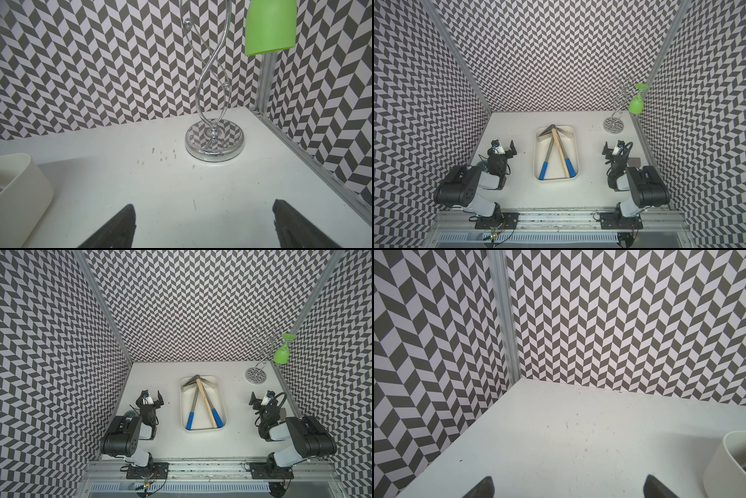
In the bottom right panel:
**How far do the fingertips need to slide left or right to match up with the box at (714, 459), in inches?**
8.4in right, roughly.

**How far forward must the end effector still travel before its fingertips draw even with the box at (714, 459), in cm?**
About 8.2cm along the axis.

